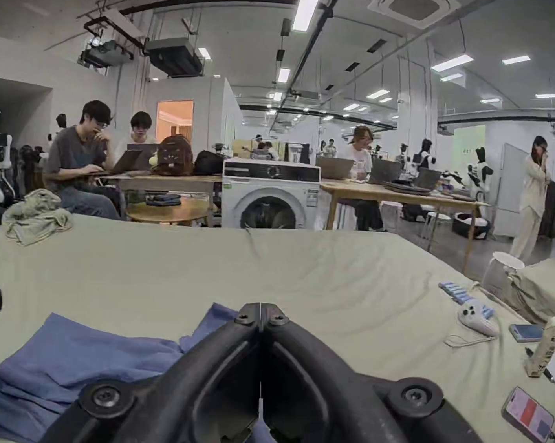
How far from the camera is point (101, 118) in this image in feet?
3.769

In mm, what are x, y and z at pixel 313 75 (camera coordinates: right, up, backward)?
(1388, 5182, -6798)

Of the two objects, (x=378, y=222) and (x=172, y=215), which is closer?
(x=172, y=215)

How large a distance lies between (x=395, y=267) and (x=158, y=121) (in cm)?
654.3

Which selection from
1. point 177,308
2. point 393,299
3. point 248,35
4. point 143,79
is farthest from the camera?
point 248,35

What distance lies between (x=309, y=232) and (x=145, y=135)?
6.276ft

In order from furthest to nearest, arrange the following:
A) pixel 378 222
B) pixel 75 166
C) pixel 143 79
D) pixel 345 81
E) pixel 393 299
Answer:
pixel 345 81 → pixel 143 79 → pixel 378 222 → pixel 75 166 → pixel 393 299

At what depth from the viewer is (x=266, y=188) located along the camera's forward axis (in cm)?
128.4

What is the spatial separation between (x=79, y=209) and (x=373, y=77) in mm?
8281

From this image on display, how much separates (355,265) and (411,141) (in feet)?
20.350

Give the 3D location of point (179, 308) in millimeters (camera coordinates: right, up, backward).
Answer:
(-195, -181, -404)

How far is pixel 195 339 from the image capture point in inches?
12.77

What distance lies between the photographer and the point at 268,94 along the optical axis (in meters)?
6.918

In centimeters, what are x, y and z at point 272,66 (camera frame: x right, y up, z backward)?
(-9.3, 499.5, -605.8)

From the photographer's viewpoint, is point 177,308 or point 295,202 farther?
point 295,202

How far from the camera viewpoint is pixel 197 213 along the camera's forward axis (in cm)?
159.1

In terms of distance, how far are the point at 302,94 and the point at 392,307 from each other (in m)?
8.102

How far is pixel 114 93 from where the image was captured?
4.115 meters

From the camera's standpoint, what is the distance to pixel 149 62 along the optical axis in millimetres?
4454

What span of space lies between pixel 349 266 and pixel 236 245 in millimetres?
379

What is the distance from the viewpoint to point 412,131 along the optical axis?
16.969 feet

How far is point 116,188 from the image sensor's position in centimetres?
146.0

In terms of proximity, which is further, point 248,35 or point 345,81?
point 345,81
